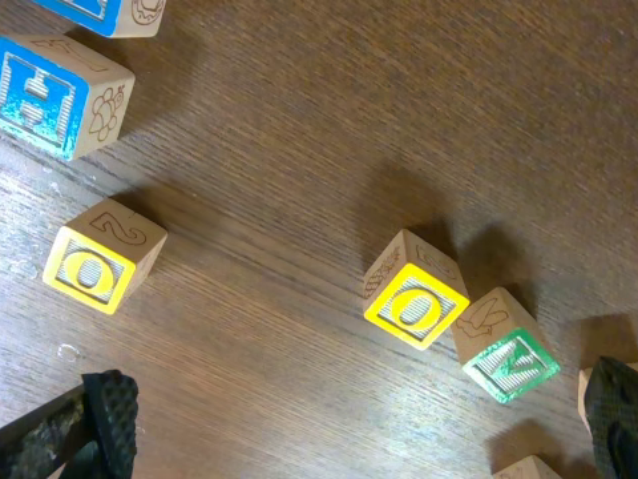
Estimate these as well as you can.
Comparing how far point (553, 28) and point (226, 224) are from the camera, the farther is point (226, 224).
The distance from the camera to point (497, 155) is 16.4 cm.
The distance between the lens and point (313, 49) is 15.6 cm.
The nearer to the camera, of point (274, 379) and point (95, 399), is point (95, 399).
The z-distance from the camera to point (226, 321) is 21.5 cm.
